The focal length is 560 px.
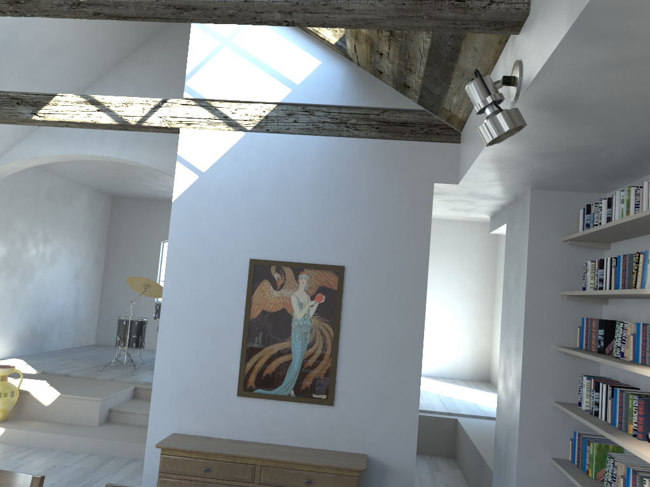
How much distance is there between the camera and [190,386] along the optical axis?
4.31m

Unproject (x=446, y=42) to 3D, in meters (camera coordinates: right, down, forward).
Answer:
(0.69, -1.14, 3.18)

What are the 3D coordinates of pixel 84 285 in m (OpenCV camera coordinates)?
(-4.48, 0.79, 10.48)

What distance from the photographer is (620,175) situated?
11.8 ft

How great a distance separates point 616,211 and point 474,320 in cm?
717

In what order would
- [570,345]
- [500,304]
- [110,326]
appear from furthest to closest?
[110,326] > [500,304] > [570,345]

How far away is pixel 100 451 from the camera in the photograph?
5.87 metres

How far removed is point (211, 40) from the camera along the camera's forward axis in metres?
4.57

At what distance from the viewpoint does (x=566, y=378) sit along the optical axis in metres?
4.06

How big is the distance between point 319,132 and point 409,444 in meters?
2.45

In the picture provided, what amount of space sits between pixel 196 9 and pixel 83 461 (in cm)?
483

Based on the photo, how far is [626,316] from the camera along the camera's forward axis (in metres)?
3.69

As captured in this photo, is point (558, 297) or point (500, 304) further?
point (500, 304)

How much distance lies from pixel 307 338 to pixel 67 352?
6934 mm

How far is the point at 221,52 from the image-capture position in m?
4.55

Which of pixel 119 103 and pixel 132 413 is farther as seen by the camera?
pixel 132 413

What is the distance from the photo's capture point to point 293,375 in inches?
167

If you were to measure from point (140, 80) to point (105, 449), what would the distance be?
3.90 m

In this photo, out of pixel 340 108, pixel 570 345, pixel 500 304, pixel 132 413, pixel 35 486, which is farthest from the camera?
pixel 500 304

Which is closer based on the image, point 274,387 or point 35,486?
point 35,486

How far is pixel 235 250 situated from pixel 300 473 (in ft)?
5.55

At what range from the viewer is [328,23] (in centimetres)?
258

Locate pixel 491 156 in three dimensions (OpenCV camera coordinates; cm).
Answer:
(100, -53, 339)
